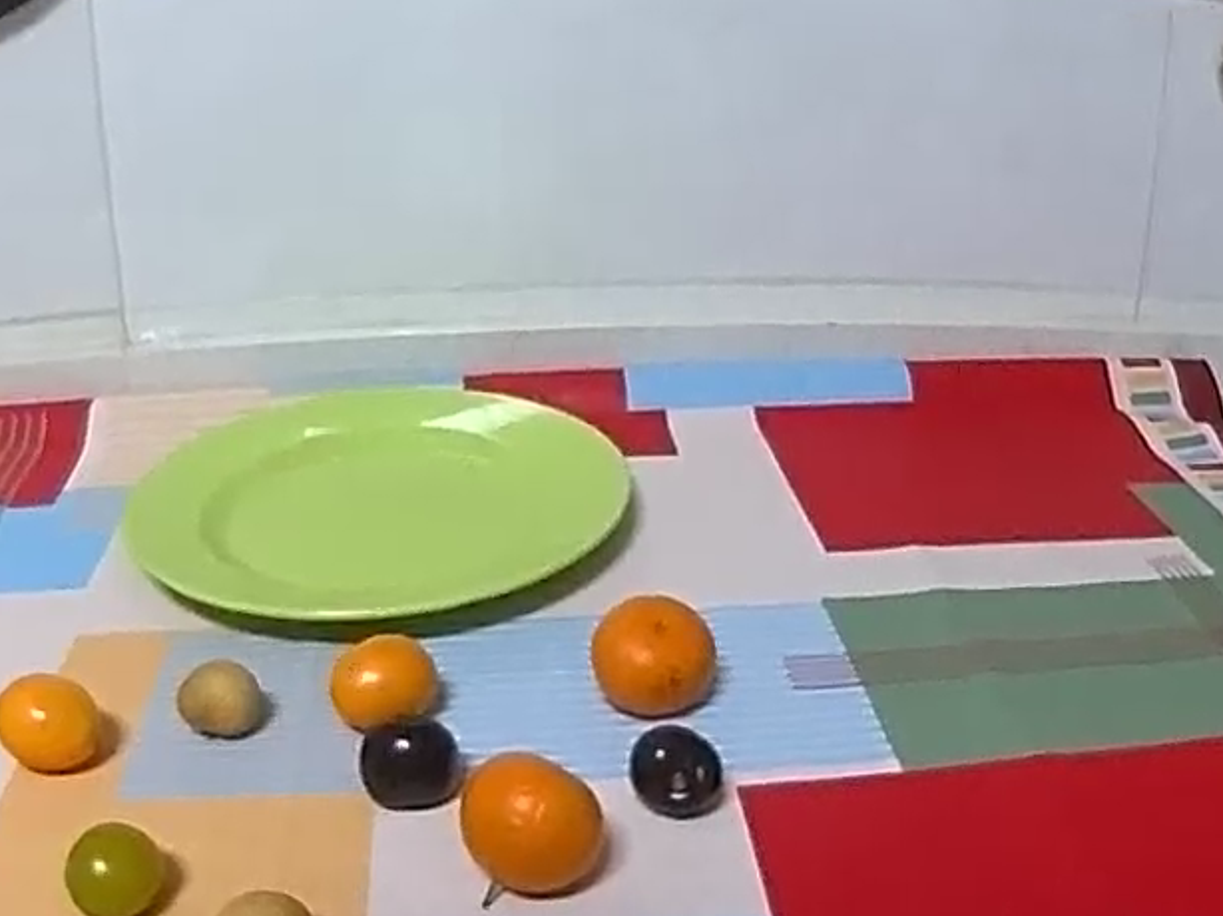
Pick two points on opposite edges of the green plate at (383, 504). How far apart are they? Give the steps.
Physical size ~ 21.9 cm
Edge pixels: (127, 553), (627, 461)
Size in pixels = sqrt((627 - 127)**2 + (553 - 461)**2) = 508 px
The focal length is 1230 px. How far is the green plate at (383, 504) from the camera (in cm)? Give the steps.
Distance = focal length * physical size / size in pixels = 1230 * 21.9 / 508 = 53.0 cm
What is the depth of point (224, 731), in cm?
39.4
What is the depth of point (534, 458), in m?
0.563
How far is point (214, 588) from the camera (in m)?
0.453
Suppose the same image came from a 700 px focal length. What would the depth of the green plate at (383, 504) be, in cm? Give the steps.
Distance = focal length * physical size / size in pixels = 700 * 21.9 / 508 = 30.2 cm
